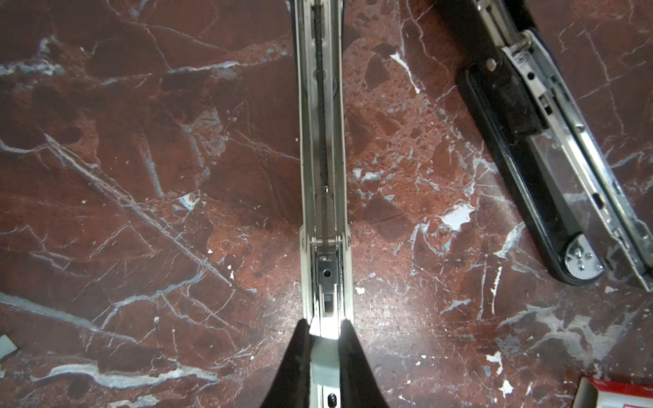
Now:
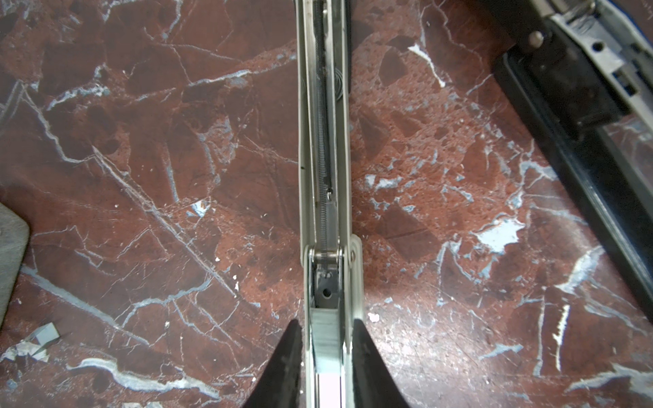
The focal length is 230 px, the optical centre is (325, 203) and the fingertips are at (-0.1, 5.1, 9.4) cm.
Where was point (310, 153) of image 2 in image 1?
[310, 150]
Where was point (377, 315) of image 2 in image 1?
[362, 288]
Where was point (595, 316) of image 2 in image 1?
[517, 273]
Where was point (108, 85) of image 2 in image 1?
[61, 63]
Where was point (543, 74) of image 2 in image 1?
[494, 91]
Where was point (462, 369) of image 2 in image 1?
[428, 322]
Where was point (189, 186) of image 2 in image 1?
[174, 179]
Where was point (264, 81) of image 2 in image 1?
[254, 74]
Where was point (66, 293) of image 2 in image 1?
[22, 301]
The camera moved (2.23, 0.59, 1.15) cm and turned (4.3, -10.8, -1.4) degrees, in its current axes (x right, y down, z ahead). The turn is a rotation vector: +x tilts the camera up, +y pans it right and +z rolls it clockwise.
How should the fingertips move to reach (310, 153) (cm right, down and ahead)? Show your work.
In image 1: (310, 150)
Lens distortion: small
Without the rotation = (310, 150) rotated by (-4.3, 10.8, 1.4) degrees = (355, 168)
Disparity in x = 355 - 310 = 45 px
Pixels from centre = 355 - 325 = 30 px
Depth = (focal length * move right - pixels from centre * move ahead) / disparity = (230 * 2.23 - 30 * 1.15) / 45 = (512.9 - 34.5) / 45 = 478.4 / 45 = 10.6 cm
Right of the camera ~ -0.7 cm
Down from the camera ~ -2.1 cm
Offset = (right, down, depth) - fingertips = (-0.7, -2.1, 10.6) - (-0.1, 5.1, 9.4) = (-0.6, -7.2, 1.2) cm
Is that point where the fingertips would close? no
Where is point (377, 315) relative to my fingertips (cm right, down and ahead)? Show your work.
In image 1: (362, 288)
Lens distortion: small
Without the rotation = (362, 288) rotated by (-4.3, 10.8, 1.4) degrees = (408, 315)
Disparity in x = 408 - 377 = 31 px
Pixels from centre = 408 - 325 = 83 px
Depth = (focal length * move right - pixels from centre * move ahead) / disparity = (230 * 2.23 - 83 * 1.15) / 31 = (512.9 - 95.45) / 31 = 417.45 / 31 = 13.5 cm
Right of the camera ~ 3.0 cm
Down from the camera ~ 6.2 cm
Offset = (right, down, depth) - fingertips = (3.0, 6.2, 13.5) - (-0.1, 5.1, 9.4) = (3.1, 1.1, 4.1) cm
Is that point where the fingertips would close? no
